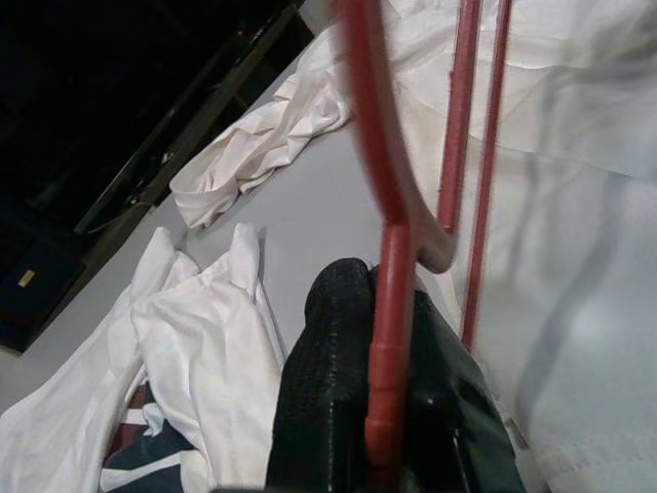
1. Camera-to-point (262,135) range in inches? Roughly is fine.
About 19 inches from the camera.
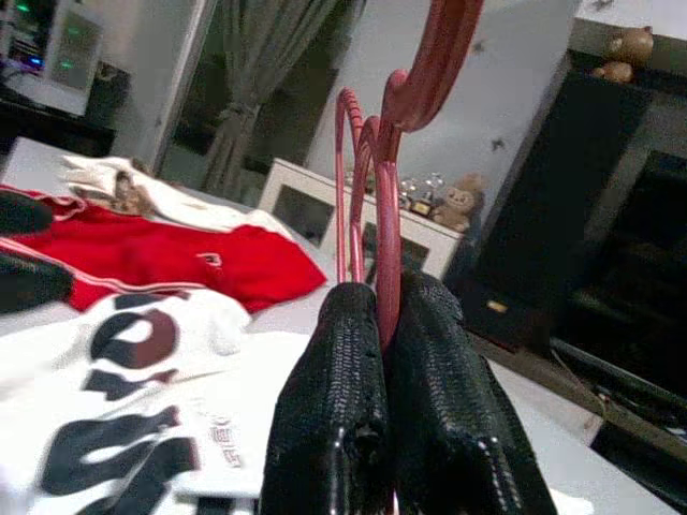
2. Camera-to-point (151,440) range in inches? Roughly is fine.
About 11 inches from the camera.
